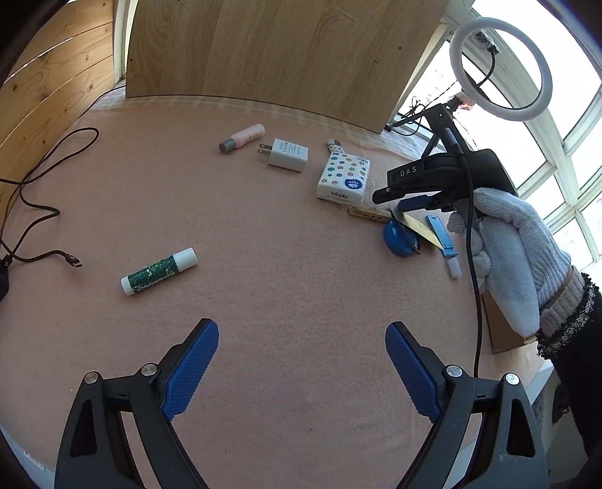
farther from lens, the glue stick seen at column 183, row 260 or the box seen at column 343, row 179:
the box
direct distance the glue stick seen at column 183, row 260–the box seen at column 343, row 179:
7.6 inches
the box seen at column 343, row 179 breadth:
2.1 inches
